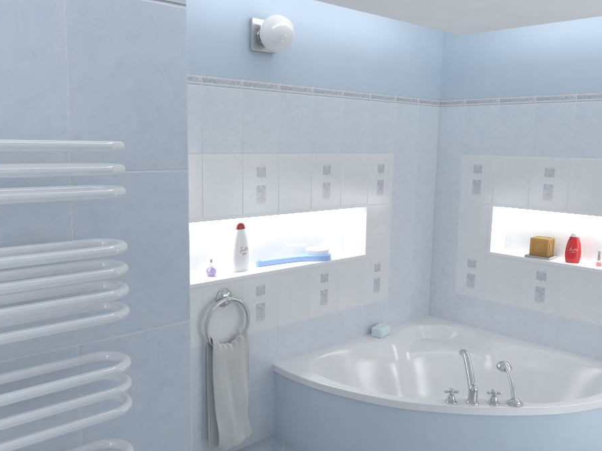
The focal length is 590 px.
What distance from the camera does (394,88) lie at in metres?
3.92

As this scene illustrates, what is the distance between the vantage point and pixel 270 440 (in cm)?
346

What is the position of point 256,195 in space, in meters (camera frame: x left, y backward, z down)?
(0.24, -3.23, -0.17)

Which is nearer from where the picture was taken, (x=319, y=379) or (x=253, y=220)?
(x=319, y=379)

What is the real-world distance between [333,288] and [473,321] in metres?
1.17

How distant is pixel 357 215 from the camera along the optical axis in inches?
155

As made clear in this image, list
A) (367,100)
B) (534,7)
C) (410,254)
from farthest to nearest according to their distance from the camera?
(410,254)
(367,100)
(534,7)

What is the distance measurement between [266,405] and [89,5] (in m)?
2.78

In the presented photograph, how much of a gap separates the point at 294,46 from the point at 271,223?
3.38ft

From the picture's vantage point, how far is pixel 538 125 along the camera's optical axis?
3768 mm

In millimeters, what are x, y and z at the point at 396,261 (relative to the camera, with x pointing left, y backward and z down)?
(-670, -4150, 251)

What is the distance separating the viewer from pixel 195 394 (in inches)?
122

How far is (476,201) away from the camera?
13.5 feet

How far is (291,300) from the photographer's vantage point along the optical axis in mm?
3503

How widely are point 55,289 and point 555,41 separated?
3492 mm

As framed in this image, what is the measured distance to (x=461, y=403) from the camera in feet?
9.71

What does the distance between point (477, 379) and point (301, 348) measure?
3.99 feet

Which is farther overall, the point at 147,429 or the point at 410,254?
the point at 410,254

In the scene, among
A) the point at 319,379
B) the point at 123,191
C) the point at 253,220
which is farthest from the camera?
the point at 253,220

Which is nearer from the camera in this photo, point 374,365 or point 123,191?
point 123,191

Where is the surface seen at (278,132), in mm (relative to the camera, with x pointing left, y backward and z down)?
(126, -3291, -516)

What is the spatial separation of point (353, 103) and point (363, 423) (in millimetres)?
1883

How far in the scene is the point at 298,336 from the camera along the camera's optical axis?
3576 millimetres
